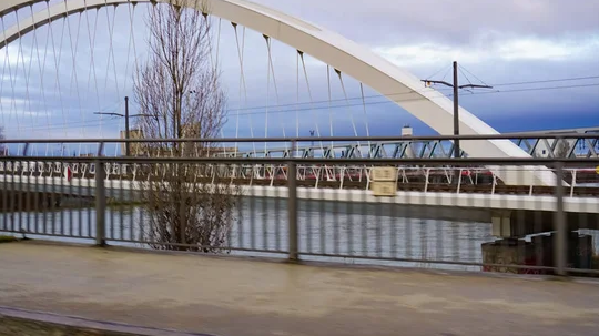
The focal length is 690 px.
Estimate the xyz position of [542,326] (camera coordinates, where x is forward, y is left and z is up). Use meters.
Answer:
(4.39, -1.54, -1.01)

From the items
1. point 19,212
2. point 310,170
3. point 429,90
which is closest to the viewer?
point 310,170

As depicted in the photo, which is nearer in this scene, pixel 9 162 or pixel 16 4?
pixel 9 162

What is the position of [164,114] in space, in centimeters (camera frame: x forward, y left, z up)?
(1733, 339, 134)

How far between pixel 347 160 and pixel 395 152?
633 centimetres

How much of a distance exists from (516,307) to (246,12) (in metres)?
31.8

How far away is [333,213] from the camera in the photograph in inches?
267

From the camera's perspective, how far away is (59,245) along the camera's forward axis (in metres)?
8.39

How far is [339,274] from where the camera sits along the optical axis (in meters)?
6.31

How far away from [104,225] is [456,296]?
460 centimetres

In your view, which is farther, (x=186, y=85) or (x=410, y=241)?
(x=186, y=85)

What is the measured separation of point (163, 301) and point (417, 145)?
5.89 meters

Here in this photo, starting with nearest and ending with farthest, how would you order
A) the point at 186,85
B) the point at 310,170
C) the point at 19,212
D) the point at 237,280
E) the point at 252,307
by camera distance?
the point at 252,307 → the point at 237,280 → the point at 310,170 → the point at 19,212 → the point at 186,85

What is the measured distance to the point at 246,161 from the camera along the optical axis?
727cm

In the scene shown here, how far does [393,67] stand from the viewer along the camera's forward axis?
1389 inches

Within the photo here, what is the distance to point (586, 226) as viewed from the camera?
6.27 metres

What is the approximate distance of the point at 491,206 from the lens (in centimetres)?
769

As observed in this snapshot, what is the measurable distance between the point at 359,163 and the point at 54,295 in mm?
2984

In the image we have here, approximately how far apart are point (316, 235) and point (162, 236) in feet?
15.0

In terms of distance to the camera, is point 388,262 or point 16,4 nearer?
point 388,262

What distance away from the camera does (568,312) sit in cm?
477

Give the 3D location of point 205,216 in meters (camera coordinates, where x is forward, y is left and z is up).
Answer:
(11.06, 1.50, -0.78)

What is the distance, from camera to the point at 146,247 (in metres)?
8.25
